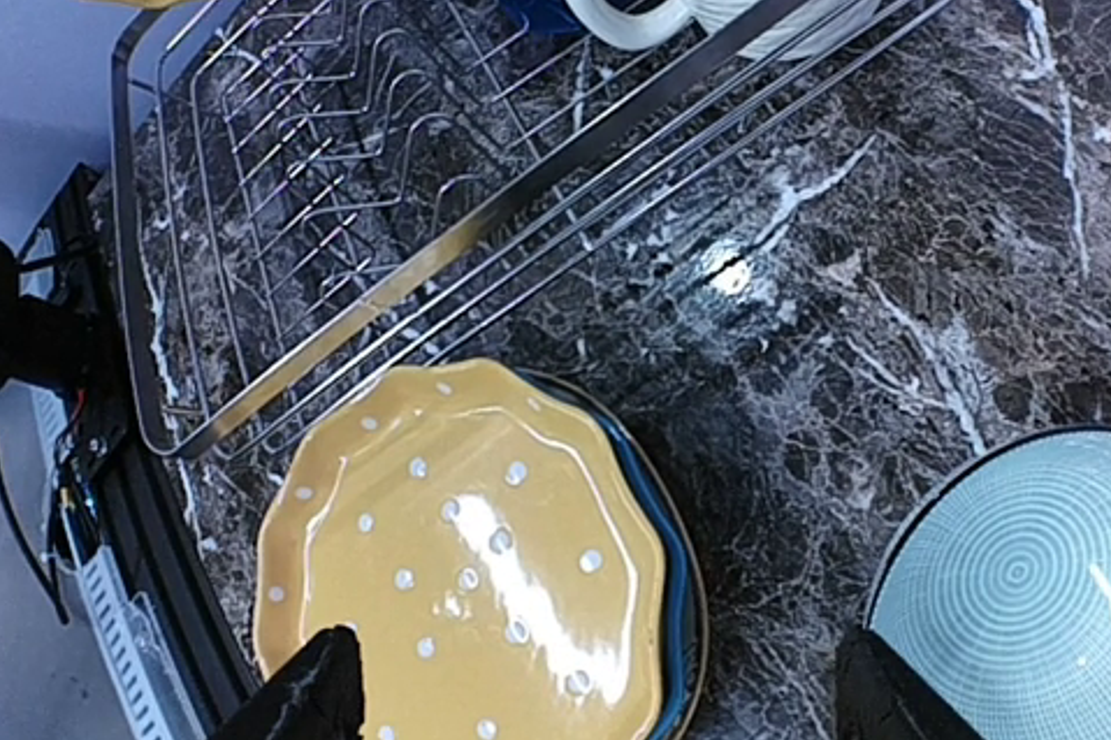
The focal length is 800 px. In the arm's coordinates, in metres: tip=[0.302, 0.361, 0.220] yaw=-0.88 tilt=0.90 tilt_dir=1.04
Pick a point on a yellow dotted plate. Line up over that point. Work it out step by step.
Yellow dotted plate: pixel (455, 516)
Spot straight below the gripper: (824, 604)
Gap right in the image: about -0.131 m
Gap up in the image: about 0.037 m
Image right, in the arm's axes = (cos(yaw), sin(yaw)) = (cos(-0.88), sin(-0.88)) = (0.637, -0.771)
Image up, in the arm's axes = (-sin(yaw), cos(yaw)) = (0.771, 0.637)
Move = gap right * image right + gap up * image up = -0.131 * (0.637, -0.771) + 0.037 * (0.771, 0.637) = (-0.055, 0.125) m
Target = tip + move = (0.302, 0.361) + (-0.055, 0.125) = (0.247, 0.486) m
Length of the move = sqrt((-0.055)^2 + 0.125^2) = 0.137 m
Lined up before the move (within 0.02 m)? 0.137 >= 0.02, so no
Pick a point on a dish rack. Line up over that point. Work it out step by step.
Dish rack: pixel (362, 168)
Spot straight below the gripper: (824, 604)
Gap right in the image: about -0.239 m
Gap up in the image: about 0.238 m
Image right, in the arm's axes = (cos(yaw), sin(yaw)) = (cos(-0.88), sin(-0.88)) = (0.637, -0.771)
Image up, in the arm's axes = (-sin(yaw), cos(yaw)) = (0.771, 0.637)
Move = gap right * image right + gap up * image up = -0.239 * (0.637, -0.771) + 0.238 * (0.771, 0.637) = (0.031, 0.336) m
Target = tip + move = (0.302, 0.361) + (0.031, 0.336) = (0.333, 0.697) m
Length of the move = sqrt(0.031^2 + 0.336^2) = 0.337 m
Lined up before the move (within 0.02 m)? 0.337 >= 0.02, so no
